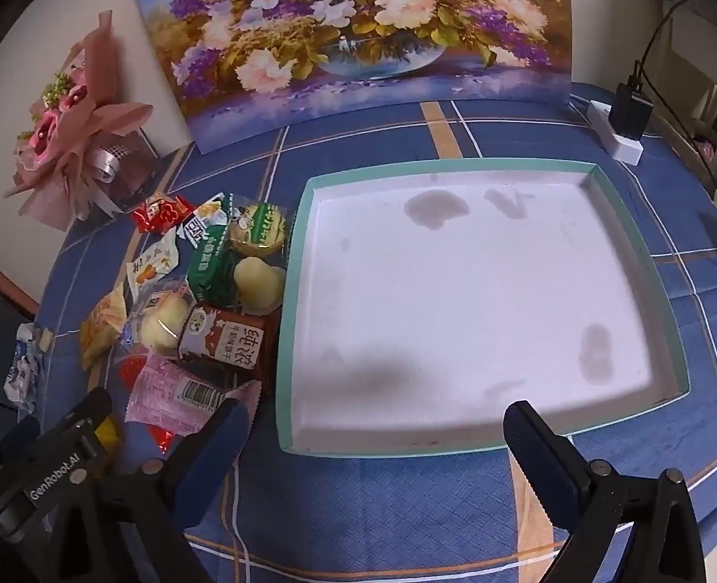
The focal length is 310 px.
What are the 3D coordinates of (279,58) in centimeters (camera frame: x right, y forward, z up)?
(-11.1, 32.0, 31.7)

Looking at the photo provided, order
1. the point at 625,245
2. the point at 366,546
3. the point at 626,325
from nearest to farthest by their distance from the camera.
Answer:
the point at 366,546 → the point at 626,325 → the point at 625,245

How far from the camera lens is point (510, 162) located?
0.24 m

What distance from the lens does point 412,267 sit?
0.24 meters

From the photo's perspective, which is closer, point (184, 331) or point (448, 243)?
point (184, 331)

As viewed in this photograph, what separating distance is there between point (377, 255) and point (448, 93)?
29.2 cm

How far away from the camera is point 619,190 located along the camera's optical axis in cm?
23.5

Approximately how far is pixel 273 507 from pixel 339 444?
70mm

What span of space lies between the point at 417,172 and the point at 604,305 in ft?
0.65

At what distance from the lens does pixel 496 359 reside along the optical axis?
18.8 cm

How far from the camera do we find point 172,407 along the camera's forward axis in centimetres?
17.4

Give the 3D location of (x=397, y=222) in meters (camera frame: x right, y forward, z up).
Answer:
(0.033, 0.261, 0.060)

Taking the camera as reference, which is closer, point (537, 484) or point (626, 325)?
point (537, 484)

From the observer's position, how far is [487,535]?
0.13m

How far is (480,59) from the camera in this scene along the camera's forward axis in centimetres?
30.6

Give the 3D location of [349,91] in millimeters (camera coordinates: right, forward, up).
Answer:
(-15, 362, 278)

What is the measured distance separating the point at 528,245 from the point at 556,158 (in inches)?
5.91

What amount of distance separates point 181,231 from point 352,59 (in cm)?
30.6

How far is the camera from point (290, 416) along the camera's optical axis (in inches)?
7.17

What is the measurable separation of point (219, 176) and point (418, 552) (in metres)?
0.46

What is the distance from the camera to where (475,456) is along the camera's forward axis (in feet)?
0.53

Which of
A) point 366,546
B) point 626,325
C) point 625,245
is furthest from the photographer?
point 625,245

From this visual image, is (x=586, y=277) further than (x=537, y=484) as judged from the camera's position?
Yes
